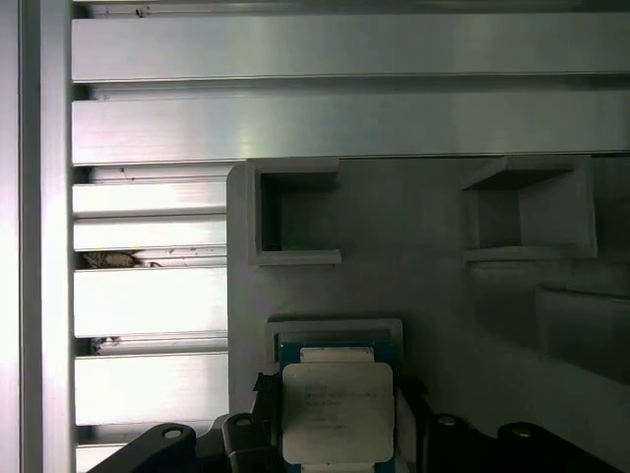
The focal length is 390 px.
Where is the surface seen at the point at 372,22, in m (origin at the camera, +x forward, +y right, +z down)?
(0.187, 0.028, -0.106)

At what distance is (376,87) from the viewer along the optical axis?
0.614ft

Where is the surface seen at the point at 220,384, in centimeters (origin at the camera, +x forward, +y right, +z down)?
(17.8, -4.3, 6.6)

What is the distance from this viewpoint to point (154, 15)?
187 millimetres

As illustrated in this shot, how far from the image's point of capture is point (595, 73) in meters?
0.190

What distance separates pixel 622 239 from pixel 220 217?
187 mm

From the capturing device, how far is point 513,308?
178 millimetres

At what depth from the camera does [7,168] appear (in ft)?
0.587

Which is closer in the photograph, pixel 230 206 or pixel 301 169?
pixel 301 169

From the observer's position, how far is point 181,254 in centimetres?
18.2

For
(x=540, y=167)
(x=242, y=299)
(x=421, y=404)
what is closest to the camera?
(x=421, y=404)

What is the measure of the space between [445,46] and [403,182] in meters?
0.072

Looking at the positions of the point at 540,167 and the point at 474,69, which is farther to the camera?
the point at 474,69

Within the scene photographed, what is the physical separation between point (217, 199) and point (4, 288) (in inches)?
4.14

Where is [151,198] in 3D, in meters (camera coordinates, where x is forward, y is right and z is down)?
(0.181, -0.077, -0.020)

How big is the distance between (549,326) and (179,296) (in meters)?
0.168

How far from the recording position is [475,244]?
0.584ft

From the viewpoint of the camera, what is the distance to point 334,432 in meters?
0.143

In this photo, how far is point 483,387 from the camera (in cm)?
17.6

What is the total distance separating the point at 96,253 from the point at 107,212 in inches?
0.81

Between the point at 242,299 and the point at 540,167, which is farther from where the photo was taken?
the point at 242,299

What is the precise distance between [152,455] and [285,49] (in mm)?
172

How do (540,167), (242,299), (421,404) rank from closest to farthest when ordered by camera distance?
(421,404), (540,167), (242,299)
